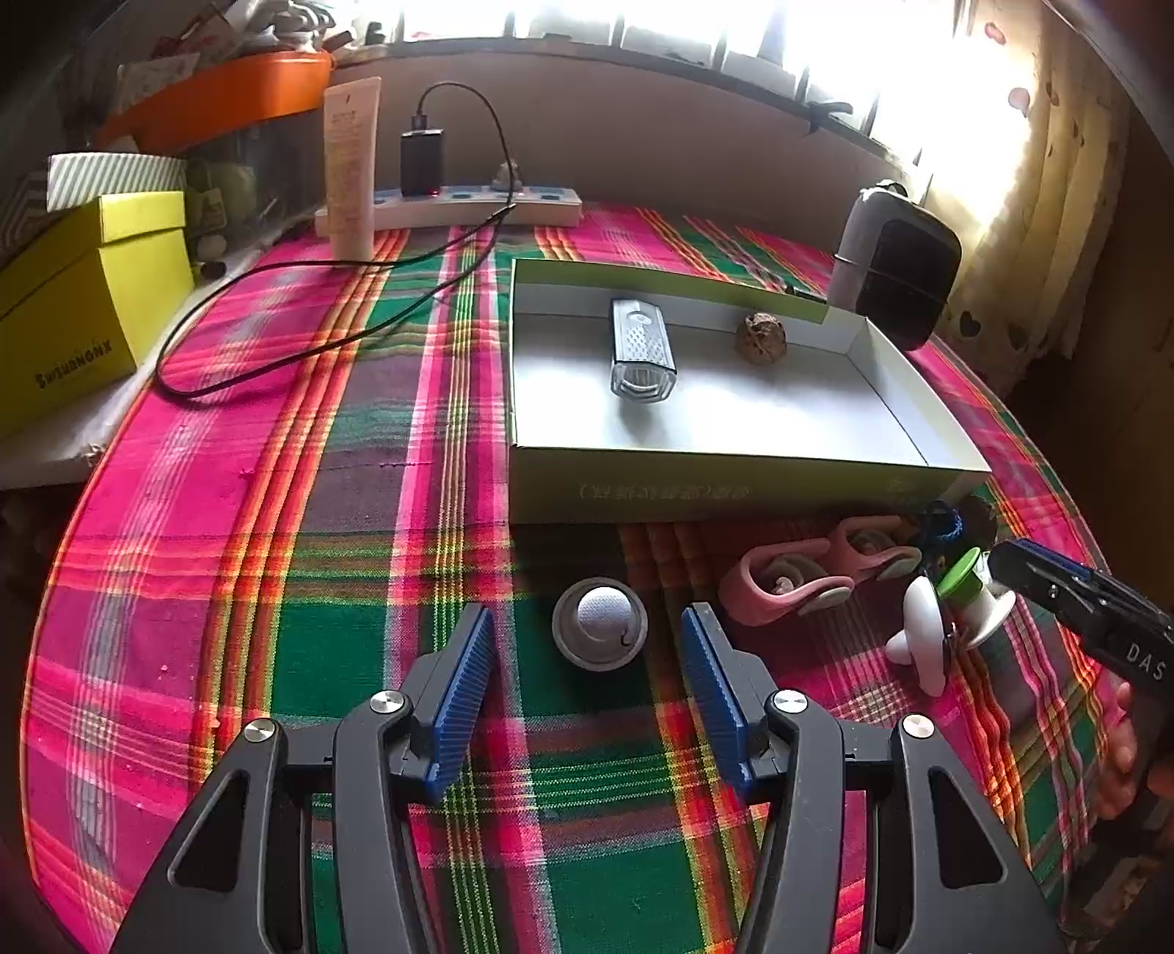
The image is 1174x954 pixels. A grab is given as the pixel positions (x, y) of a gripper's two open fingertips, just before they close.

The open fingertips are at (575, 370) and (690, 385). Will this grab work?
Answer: Yes

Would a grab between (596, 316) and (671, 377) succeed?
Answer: No

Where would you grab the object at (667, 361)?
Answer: [[585, 354], [679, 369]]

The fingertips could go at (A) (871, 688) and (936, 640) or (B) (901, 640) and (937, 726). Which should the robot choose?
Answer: A

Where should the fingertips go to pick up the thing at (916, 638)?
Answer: [[860, 578], [941, 732]]

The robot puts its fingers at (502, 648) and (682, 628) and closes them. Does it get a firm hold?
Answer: Yes

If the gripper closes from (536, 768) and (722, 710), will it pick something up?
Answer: No

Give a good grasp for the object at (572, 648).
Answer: [[518, 600], [672, 664]]

